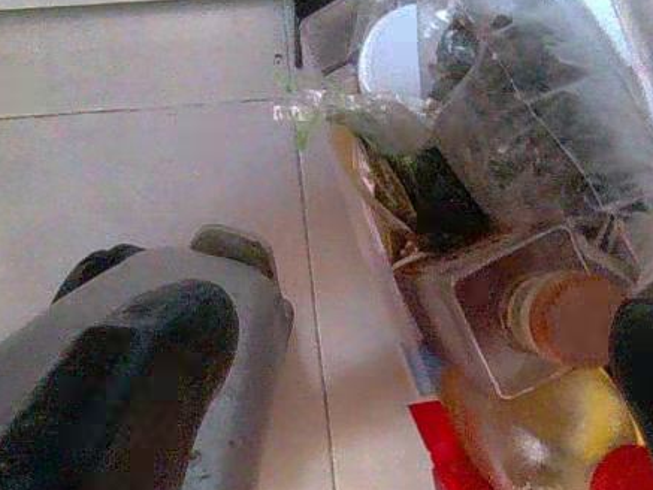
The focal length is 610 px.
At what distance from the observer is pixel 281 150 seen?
23.09 inches

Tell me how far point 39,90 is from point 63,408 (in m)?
0.597

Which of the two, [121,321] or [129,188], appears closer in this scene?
[121,321]

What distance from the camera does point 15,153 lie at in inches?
22.98

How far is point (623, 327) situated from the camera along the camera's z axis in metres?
0.097

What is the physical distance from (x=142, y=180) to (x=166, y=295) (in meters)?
0.515

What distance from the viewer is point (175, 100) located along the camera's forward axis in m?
0.588

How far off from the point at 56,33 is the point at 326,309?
362 mm

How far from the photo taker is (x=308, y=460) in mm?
589

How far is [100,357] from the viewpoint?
72 mm

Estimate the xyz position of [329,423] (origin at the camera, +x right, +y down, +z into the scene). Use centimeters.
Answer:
(0.3, 17.6, 58.9)

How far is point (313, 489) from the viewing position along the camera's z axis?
58.7cm

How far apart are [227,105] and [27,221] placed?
0.214 meters

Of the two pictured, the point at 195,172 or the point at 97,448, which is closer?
the point at 97,448

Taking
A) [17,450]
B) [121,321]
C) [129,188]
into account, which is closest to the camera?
[17,450]

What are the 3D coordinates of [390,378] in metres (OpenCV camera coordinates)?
(0.064, 0.132, 0.588)

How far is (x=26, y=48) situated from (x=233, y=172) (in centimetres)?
22.2

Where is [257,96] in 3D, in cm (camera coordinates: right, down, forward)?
(-6.5, -14.1, 58.9)

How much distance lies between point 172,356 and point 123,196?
1.745ft

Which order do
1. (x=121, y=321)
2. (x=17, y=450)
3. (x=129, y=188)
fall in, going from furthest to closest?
1. (x=129, y=188)
2. (x=121, y=321)
3. (x=17, y=450)

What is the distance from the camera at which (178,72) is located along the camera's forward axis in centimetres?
59.0

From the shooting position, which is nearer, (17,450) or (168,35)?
(17,450)

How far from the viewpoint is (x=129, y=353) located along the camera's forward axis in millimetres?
73
